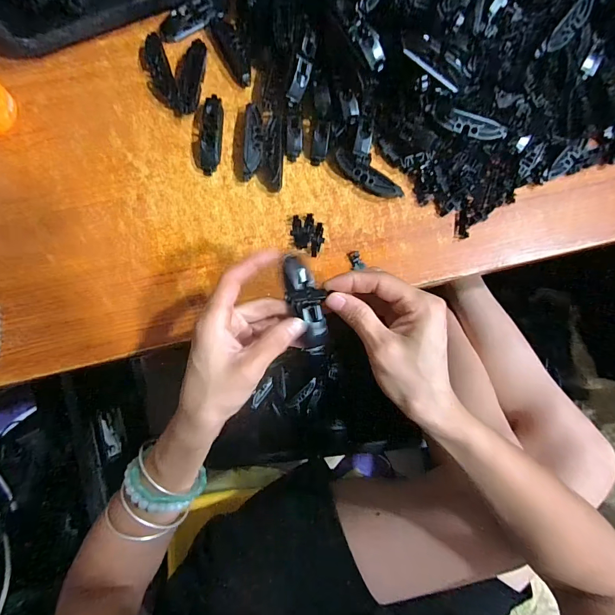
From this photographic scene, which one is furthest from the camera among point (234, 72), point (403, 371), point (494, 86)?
point (234, 72)

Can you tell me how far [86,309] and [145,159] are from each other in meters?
0.16

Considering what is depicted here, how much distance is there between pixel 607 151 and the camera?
15.19 inches

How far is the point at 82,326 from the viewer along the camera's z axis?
1.164 ft

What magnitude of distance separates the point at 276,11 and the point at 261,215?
0.20 metres

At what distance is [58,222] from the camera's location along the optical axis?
1.207ft

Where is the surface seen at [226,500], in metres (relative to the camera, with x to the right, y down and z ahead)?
(-0.117, 0.279, 0.529)

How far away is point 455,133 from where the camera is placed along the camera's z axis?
35.7 cm

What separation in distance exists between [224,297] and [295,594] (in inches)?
13.33

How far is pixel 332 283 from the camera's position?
26.3cm

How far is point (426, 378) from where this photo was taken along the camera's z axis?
0.24m

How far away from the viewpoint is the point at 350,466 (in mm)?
604

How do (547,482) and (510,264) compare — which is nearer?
(547,482)

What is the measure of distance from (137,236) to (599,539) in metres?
0.46

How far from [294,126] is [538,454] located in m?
0.45

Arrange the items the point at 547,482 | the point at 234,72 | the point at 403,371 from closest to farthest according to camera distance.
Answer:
the point at 403,371 < the point at 547,482 < the point at 234,72

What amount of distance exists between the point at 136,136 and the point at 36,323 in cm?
21.2

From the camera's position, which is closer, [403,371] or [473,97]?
[403,371]

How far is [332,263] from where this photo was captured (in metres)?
0.37

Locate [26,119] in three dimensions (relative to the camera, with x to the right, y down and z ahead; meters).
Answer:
(-0.288, -0.193, 0.376)

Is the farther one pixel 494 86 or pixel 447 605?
pixel 447 605

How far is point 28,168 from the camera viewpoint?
370 mm

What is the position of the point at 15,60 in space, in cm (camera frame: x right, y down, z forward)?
(-30.5, -25.8, 38.3)
